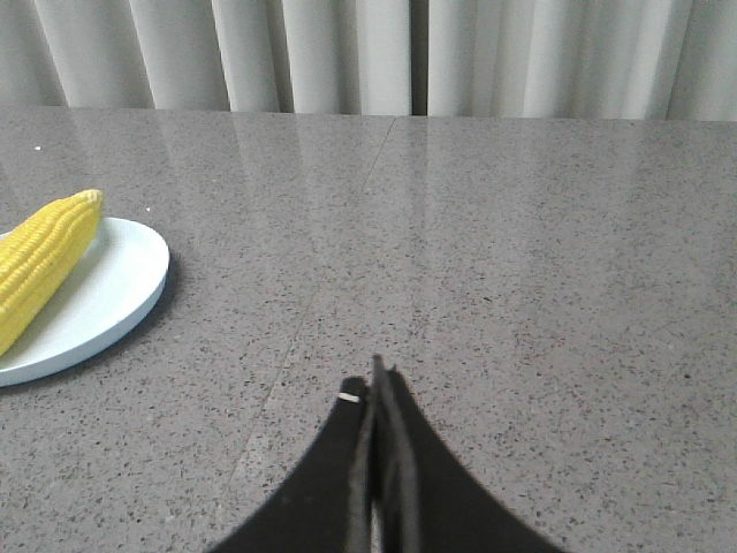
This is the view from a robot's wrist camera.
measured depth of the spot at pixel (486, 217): 19.4 in
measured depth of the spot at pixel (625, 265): 16.7 in
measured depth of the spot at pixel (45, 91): 33.0 in
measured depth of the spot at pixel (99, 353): 14.6 in
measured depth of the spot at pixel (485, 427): 12.1 in
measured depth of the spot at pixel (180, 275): 17.3 in
